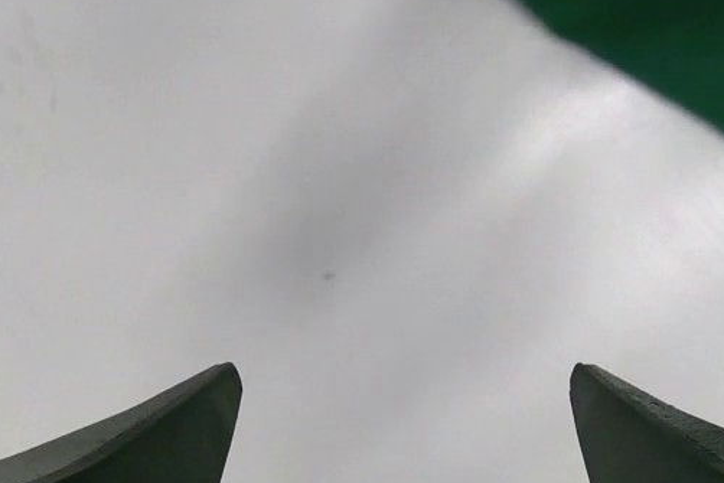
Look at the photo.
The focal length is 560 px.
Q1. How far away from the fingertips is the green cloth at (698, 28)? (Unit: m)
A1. 0.214

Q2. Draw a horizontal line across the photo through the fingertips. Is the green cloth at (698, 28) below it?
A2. no

